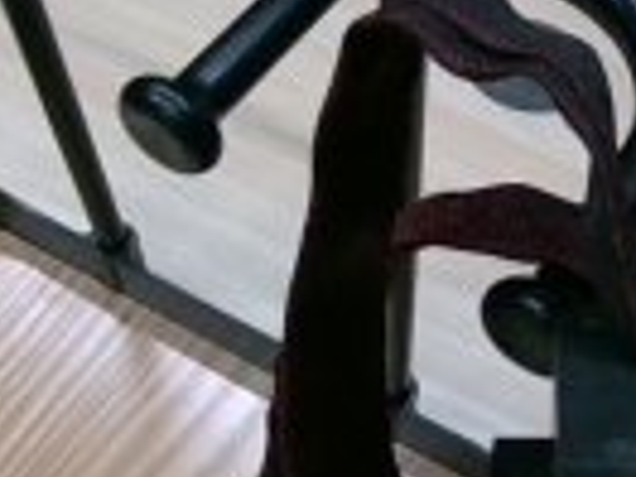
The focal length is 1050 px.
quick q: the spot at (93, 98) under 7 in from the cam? nope
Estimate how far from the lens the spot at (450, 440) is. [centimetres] 28.8 cm
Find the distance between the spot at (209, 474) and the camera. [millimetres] 296 mm
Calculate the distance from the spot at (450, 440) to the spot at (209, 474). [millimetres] 66 mm
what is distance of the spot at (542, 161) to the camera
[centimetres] 37.2 cm
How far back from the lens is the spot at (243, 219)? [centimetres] 35.7 cm
